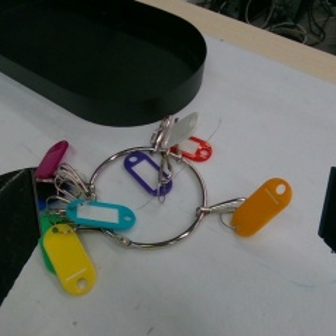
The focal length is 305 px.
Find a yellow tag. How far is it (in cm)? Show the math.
Position in the image: (69, 261)
Edge pixels: (51, 226), (86, 292)
Apparent size = √((86 − 51)² + (292 − 226)²) = 75 px
Real size ≈ 4.9 cm
Distance from the camera = focal length × real size / apparent size = 305 × 4.9 / 75 = 19.9 cm
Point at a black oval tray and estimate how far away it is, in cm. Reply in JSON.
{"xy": [90, 58], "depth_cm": 33.3}
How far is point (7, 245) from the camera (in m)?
0.07
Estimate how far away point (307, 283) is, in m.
0.19
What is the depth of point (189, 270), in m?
0.20
